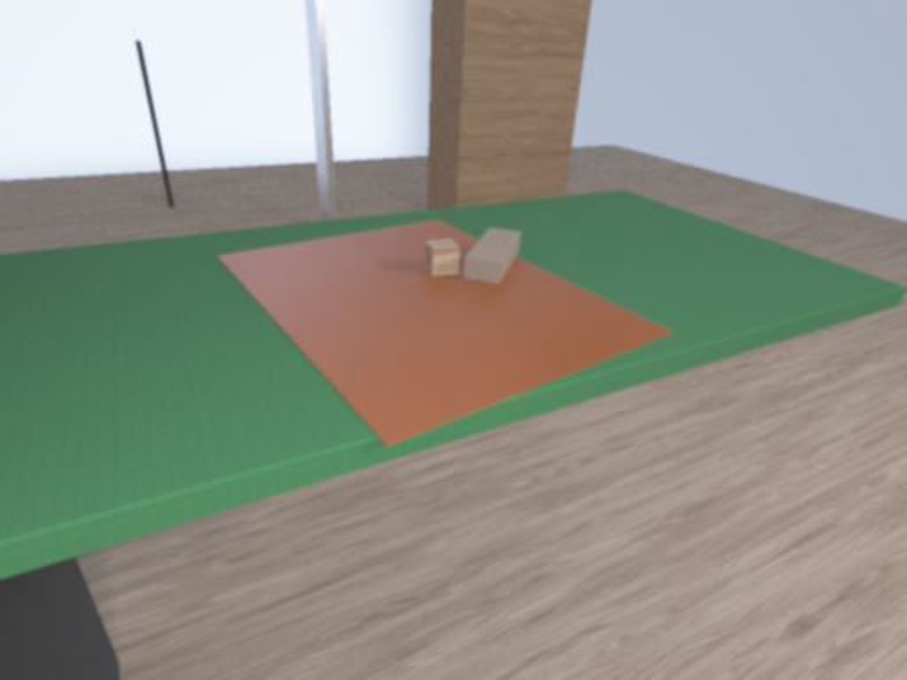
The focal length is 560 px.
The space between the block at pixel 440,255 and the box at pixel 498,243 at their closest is 11 mm.
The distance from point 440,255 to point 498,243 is 83 mm.
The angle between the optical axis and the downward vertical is 61°.
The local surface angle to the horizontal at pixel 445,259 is 89°.
